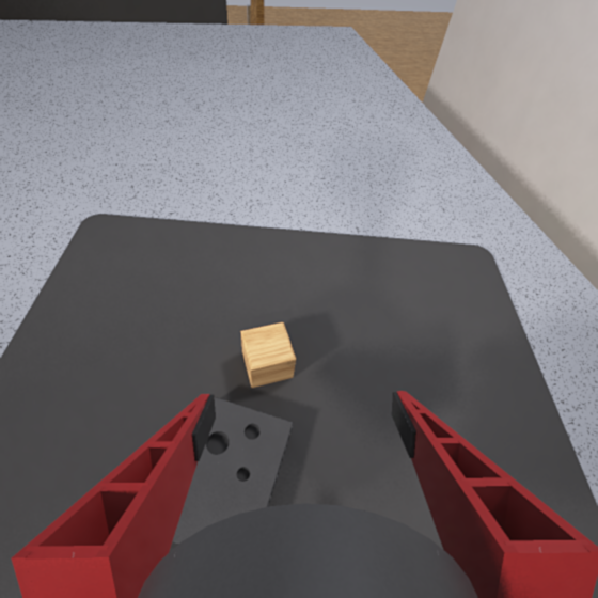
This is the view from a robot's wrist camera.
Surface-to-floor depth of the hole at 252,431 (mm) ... 5
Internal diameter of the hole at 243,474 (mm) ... 7
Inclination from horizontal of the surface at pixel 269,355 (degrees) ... 0
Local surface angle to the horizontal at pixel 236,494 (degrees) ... 0
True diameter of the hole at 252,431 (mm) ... 9
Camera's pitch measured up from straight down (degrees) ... 38
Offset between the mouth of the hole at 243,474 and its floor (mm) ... 5
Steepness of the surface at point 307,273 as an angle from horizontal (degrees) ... 0
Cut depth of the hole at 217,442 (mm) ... 7
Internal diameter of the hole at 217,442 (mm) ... 12
